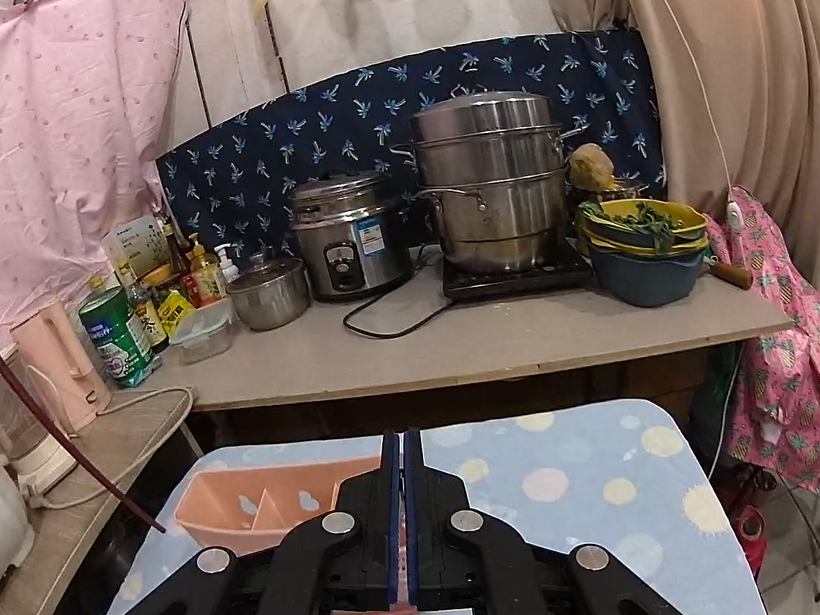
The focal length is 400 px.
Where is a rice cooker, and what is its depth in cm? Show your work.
Location: (354, 252)
Opposite edges: (299, 245), (398, 226)
Size in the image = √((398 - 299)² + (245 - 226)²) = 101 px
Physical size ≈ 21.4 cm
Depth = focal length × physical size / size in the image = 400 × 21.4 / 101 = 84.8 cm
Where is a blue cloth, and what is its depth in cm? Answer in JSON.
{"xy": [229, 183], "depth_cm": 102.9}
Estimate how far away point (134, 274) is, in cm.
85.6
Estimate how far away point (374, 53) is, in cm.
89.8
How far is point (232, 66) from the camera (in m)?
0.923
